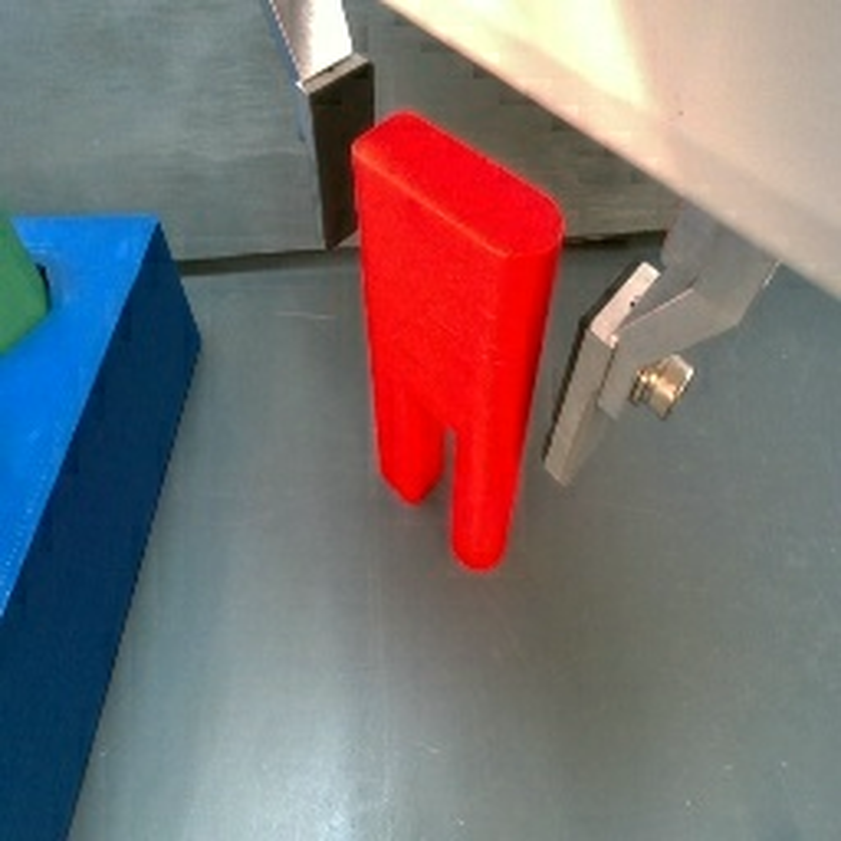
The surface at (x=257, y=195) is 2 cm above the table.
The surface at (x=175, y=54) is 6 cm above the table.
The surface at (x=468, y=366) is 7 cm above the table.
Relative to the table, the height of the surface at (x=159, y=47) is 6 cm.
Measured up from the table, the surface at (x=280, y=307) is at 0 cm.
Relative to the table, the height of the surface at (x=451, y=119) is 4 cm.
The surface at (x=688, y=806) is 0 cm above the table.
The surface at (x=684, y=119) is 13 cm above the table.
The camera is 16 cm above the table.
